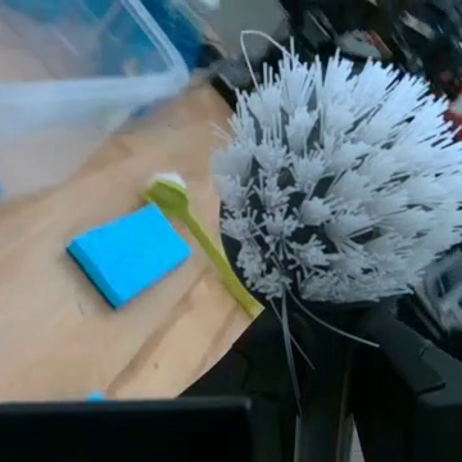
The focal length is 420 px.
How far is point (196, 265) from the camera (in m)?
0.433
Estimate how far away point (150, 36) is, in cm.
31.6
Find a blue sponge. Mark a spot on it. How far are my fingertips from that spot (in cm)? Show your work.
Where the fingertips would meet: at (312, 308), depth ≈ 11.0 cm
Blue sponge: at (130, 250), depth ≈ 35.4 cm
Ahead = object depth - fingertip depth = 35.4 - 11.0 = 24.4 cm
Right of the fingertips ≈ -13.3 cm
Down from the fingertips ≈ -0.6 cm
Total distance = √(ahead² + right² + down²) = √(24.4² + (-13.3)² + (-0.6)²) = 27.8 cm
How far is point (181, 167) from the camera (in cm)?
50.0
